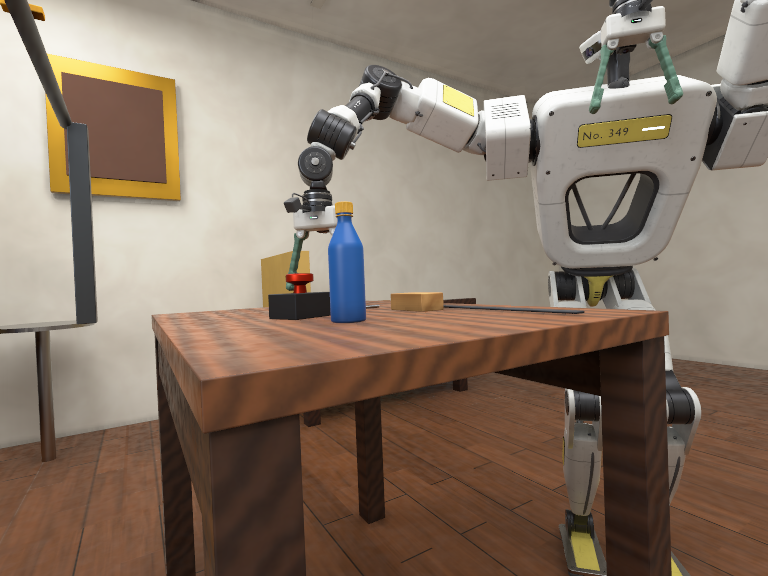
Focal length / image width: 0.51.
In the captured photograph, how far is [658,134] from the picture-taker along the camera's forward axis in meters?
1.019

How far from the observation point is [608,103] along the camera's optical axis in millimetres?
1004

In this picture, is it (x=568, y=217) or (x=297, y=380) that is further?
(x=568, y=217)

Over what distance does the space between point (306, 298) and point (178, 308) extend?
7.614 ft

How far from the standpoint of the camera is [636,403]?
635 millimetres

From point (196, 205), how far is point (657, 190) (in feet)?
8.788

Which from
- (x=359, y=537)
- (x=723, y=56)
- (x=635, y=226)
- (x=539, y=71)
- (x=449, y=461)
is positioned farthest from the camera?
(x=539, y=71)

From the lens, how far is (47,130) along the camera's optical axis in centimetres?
234.4

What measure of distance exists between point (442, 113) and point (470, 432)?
5.733ft

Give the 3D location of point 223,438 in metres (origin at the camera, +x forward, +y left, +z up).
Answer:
(0.304, 0.120, -0.113)

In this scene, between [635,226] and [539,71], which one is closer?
[635,226]

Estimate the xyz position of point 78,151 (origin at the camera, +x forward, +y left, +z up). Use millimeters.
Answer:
(884, 667, 298)

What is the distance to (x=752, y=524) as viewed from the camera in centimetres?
133.3

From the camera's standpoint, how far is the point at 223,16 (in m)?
2.914

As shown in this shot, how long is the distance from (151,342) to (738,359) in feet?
15.260

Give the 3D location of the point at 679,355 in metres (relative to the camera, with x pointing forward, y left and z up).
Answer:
(3.855, -2.814, -0.643)

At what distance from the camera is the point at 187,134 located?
109.58 inches

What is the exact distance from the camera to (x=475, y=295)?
13.726 feet

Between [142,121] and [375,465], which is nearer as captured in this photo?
[375,465]

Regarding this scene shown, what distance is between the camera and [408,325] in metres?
0.595

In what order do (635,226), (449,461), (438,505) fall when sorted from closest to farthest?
(635,226) → (438,505) → (449,461)

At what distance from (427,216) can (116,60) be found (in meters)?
2.594

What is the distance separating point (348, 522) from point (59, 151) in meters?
2.586
